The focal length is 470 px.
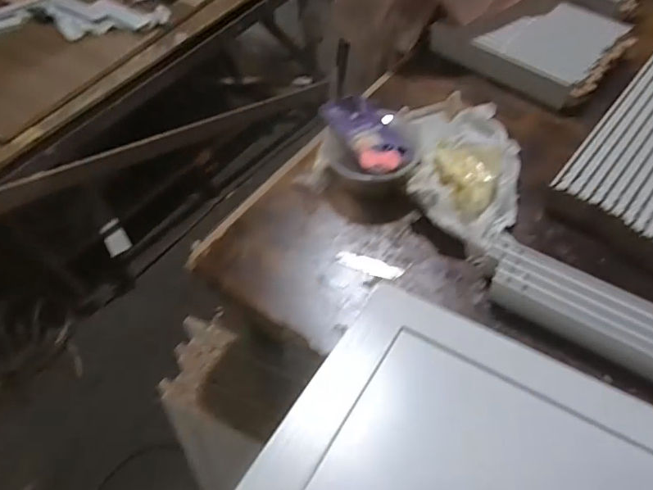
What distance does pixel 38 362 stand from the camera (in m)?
1.543

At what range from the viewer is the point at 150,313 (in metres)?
1.856

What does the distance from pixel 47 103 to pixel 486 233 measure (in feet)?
4.250

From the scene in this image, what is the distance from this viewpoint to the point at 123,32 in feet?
4.789

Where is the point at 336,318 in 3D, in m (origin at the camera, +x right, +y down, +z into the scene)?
(0.014, 0.098, 0.629)

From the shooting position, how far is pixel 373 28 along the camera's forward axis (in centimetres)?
93.0

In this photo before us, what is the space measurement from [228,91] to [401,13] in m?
1.476

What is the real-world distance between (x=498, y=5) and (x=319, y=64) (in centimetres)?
121.7

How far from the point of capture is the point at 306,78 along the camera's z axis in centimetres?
201.4

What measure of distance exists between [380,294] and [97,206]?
1396mm

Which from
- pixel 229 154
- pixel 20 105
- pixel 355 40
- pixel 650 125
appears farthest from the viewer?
pixel 229 154

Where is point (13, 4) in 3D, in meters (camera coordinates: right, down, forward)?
(-1.018, -0.785, 1.596)

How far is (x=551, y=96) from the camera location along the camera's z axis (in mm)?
767

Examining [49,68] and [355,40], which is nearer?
[355,40]

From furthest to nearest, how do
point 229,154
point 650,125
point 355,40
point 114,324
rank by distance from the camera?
1. point 229,154
2. point 114,324
3. point 355,40
4. point 650,125

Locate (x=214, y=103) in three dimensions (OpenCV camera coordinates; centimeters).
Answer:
(-52.2, -66.2, 223.7)

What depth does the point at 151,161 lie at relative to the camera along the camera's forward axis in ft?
5.899

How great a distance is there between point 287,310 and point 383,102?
0.455m

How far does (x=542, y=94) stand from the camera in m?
0.780

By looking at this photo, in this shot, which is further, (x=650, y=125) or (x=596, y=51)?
(x=596, y=51)

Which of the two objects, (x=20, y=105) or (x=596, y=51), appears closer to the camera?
(x=596, y=51)

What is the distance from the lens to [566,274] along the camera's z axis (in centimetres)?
56.0

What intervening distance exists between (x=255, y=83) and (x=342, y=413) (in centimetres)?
194.9
